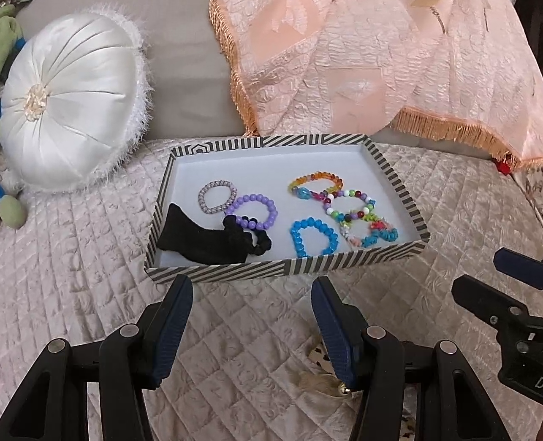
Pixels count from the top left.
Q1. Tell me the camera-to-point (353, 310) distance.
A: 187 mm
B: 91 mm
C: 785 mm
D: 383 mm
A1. B: 91 mm

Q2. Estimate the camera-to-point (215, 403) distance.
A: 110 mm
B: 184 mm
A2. B: 184 mm

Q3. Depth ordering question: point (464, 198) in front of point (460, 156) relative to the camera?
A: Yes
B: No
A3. A: Yes

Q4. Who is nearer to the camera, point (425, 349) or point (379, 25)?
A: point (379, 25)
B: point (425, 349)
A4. B: point (425, 349)

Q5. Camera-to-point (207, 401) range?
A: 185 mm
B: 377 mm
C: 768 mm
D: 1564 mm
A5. A: 185 mm

